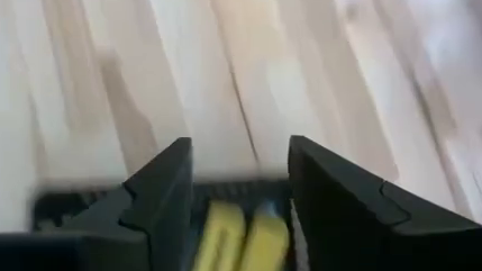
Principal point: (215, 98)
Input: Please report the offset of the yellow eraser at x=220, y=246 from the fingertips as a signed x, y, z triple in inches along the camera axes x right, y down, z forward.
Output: (-0.2, 3.0, 4.6)
